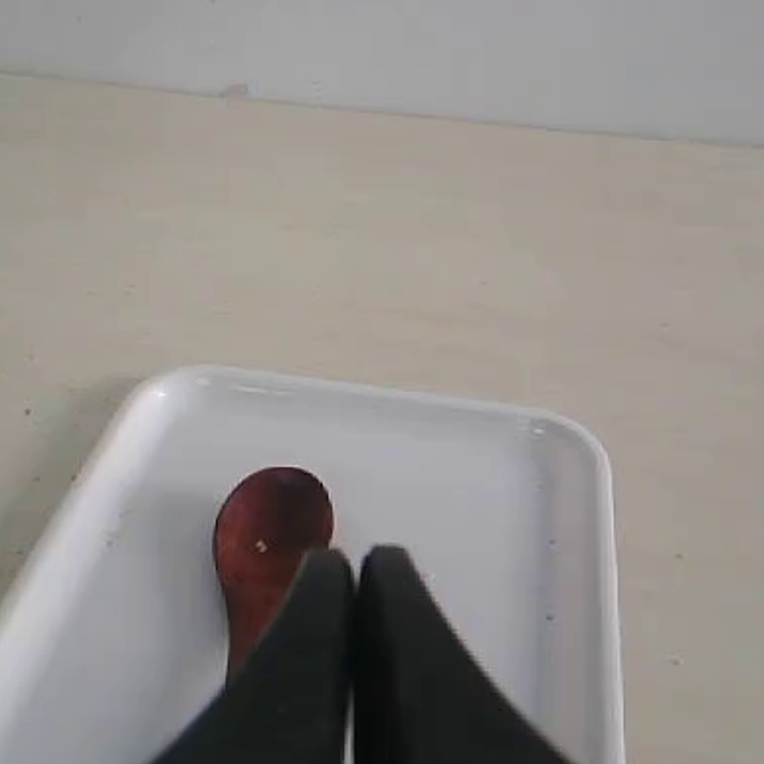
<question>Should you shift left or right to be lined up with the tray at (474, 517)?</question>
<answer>My answer: right.</answer>
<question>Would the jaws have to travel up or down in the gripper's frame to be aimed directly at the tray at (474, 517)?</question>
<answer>It's down in the gripper's frame.</answer>
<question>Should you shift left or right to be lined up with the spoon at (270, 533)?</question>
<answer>My answer: left.</answer>
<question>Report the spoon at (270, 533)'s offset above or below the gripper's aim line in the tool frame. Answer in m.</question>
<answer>It's 0.106 meters down.</answer>
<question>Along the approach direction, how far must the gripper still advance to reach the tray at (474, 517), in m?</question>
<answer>Around 0.229 meters forward.</answer>
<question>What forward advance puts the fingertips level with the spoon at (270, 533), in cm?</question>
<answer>I'd say 19.7 centimeters.</answer>
